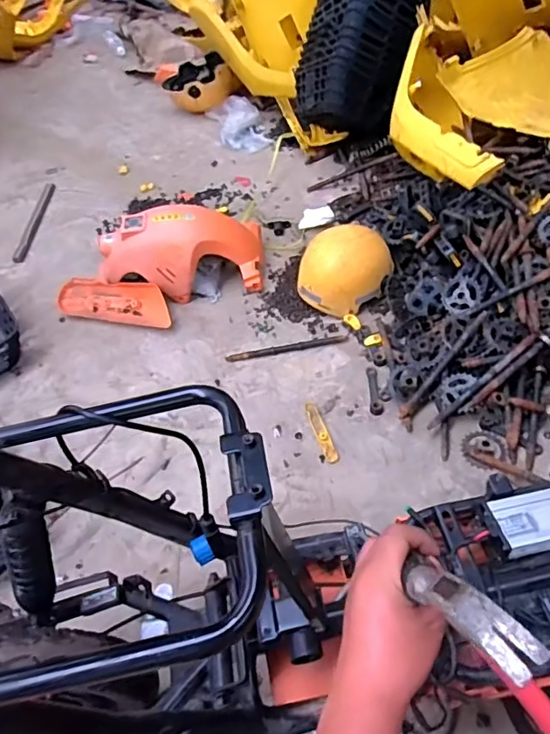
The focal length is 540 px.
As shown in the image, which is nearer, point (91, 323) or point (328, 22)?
point (91, 323)

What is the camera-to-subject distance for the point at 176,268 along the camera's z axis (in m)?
1.380

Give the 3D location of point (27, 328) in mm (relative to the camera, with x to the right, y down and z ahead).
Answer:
(-669, -103, 1468)

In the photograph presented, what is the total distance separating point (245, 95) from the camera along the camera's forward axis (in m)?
2.102

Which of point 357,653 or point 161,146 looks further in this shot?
point 161,146

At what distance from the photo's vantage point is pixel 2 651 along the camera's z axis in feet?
1.899

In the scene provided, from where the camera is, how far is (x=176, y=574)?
101.0 cm

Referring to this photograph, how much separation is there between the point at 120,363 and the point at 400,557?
106.0 centimetres

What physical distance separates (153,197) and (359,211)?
0.704 meters

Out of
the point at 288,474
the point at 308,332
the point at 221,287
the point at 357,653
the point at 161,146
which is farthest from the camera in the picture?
the point at 161,146

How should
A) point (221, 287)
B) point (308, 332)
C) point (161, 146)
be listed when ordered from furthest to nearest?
point (161, 146) → point (221, 287) → point (308, 332)

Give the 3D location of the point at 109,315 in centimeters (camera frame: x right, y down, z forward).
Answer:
(-44.4, -13.9, 145.9)

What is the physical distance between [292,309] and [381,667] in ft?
3.553

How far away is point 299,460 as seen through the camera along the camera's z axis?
1122 millimetres

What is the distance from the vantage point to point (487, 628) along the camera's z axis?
0.300 metres

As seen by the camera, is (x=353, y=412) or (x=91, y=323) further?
(x=91, y=323)

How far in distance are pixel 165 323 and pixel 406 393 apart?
62.4 centimetres

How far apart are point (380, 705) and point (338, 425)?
2.647 feet

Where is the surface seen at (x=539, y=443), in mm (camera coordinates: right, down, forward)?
(526, 152, 1078)

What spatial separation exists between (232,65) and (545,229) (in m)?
1.318

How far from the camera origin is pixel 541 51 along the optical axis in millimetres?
1477

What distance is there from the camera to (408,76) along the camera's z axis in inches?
53.04

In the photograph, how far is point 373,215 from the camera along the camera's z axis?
151.5 cm
